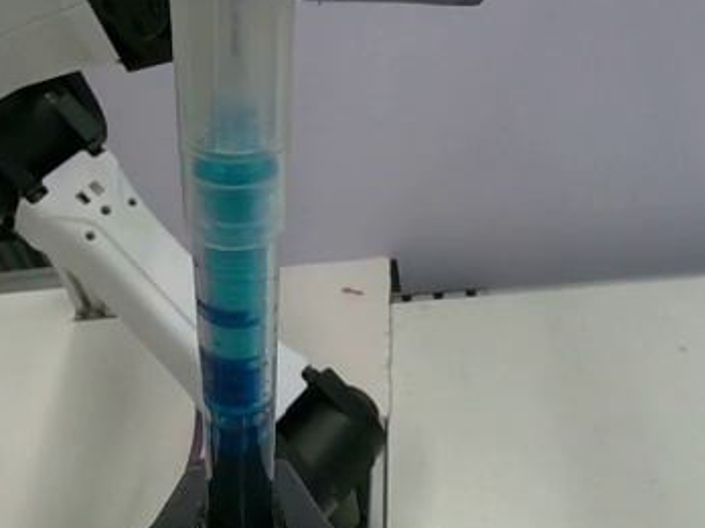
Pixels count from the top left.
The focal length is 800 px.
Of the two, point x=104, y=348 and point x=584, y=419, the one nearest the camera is point x=584, y=419.
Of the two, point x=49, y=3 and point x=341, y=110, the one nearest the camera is point x=49, y=3.
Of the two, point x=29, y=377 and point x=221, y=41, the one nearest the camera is point x=221, y=41.
